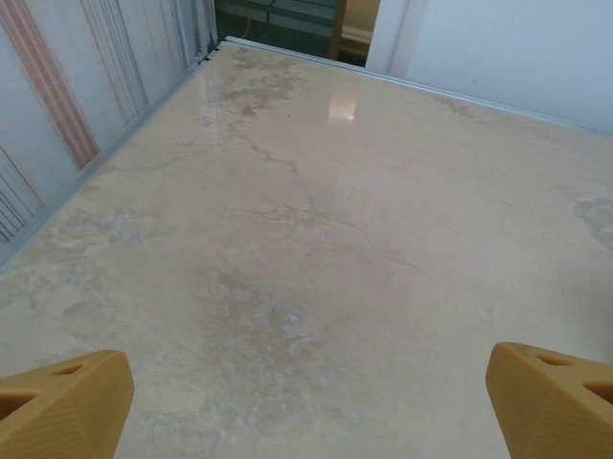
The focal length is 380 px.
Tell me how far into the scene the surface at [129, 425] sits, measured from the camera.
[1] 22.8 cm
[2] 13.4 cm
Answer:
[1]
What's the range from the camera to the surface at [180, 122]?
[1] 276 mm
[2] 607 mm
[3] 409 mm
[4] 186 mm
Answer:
[3]
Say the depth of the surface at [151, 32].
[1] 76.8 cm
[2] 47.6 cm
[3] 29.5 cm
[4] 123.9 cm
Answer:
[2]
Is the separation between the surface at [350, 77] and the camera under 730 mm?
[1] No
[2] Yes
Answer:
[2]
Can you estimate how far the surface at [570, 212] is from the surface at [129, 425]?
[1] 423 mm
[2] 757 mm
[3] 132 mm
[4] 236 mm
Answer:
[1]
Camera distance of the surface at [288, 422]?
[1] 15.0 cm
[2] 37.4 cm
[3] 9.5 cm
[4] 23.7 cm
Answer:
[4]
